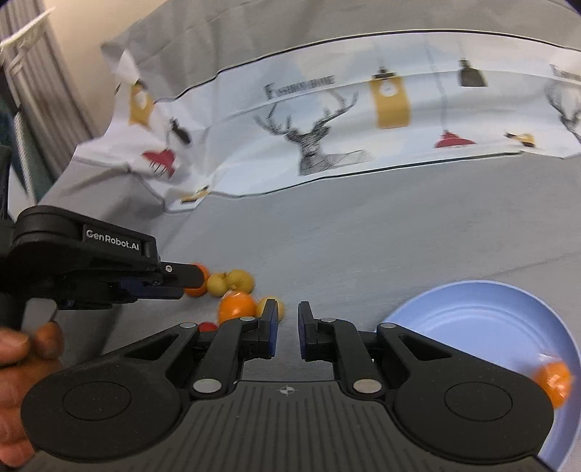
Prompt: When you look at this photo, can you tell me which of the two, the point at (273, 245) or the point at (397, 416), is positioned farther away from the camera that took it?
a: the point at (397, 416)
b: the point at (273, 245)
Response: b

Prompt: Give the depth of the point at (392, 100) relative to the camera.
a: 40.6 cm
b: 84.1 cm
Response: a

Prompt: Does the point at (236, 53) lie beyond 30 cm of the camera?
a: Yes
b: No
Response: a

